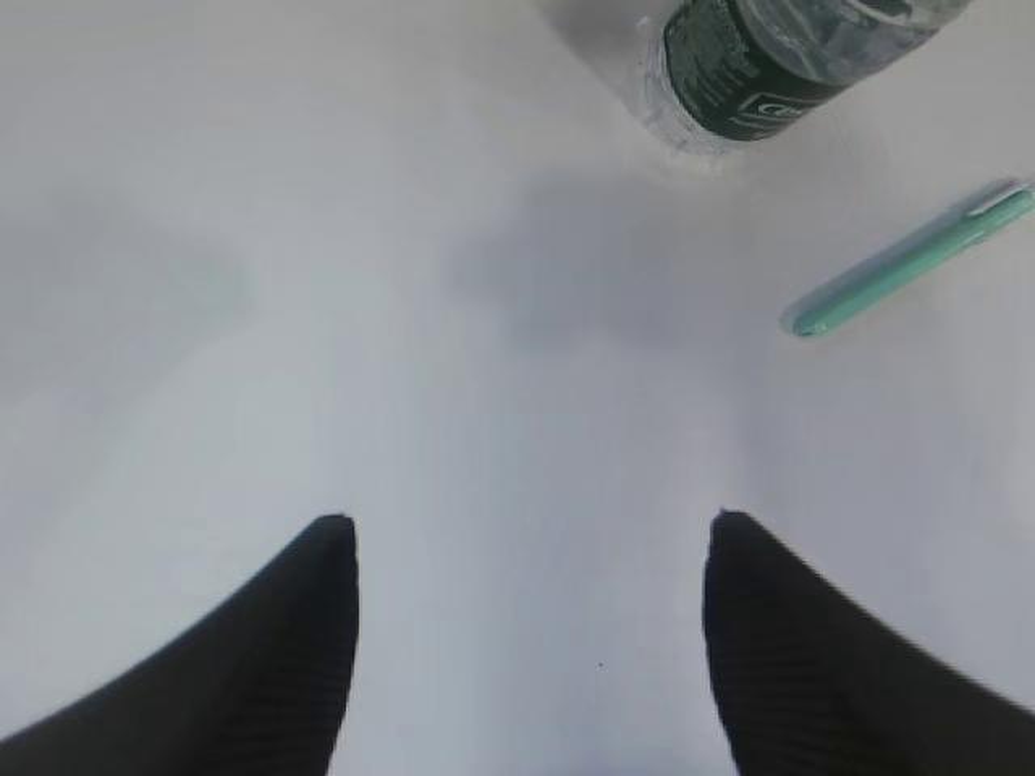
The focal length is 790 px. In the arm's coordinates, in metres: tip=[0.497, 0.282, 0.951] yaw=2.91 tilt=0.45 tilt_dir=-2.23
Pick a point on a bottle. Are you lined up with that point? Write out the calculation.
Bottle: at (746, 65)
Going straight down, the gripper lands at: (430, 468)
Offset right in the image ≈ 0.090 m
Offset up in the image ≈ 0.131 m
Image right, in the arm's axes = (cos(yaw), sin(yaw)) = (cos(2.91), sin(2.91)) = (-0.973, 0.230)
Image up, in the arm's axes = (-sin(yaw), cos(yaw)) = (-0.230, -0.973)
Move = offset right * image right + offset up * image up = 0.090 * (-0.973, 0.230) + 0.131 * (-0.230, -0.973) = (-0.118, -0.107) m
Goal = tip + move = (0.497, 0.282) + (-0.118, -0.107) = (0.379, 0.175) m
Length of the move = sqrt((-0.118)^2 + (-0.107)^2) = 0.159 m
Lined up (within 0.02 m)? 0.159 >= 0.02, so no
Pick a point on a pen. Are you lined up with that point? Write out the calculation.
Pen: at (1008, 206)
Going straight down, the gripper lands at: (430, 468)
Offset right in the image ≈ 0.237 m
Offset up in the image ≈ 0.109 m
Image right, in the arm's axes = (cos(yaw), sin(yaw)) = (cos(2.91), sin(2.91)) = (-0.973, 0.230)
Image up, in the arm's axes = (-sin(yaw), cos(yaw)) = (-0.230, -0.973)
Move = offset right * image right + offset up * image up = 0.237 * (-0.973, 0.230) + 0.109 * (-0.230, -0.973) = (-0.256, -0.052) m
Goal = tip + move = (0.497, 0.282) + (-0.256, -0.052) = (0.241, 0.230) m
Length of the move = sqrt((-0.256)^2 + (-0.052)^2) = 0.261 m
Lined up (within 0.02 m)? 0.261 >= 0.02, so no
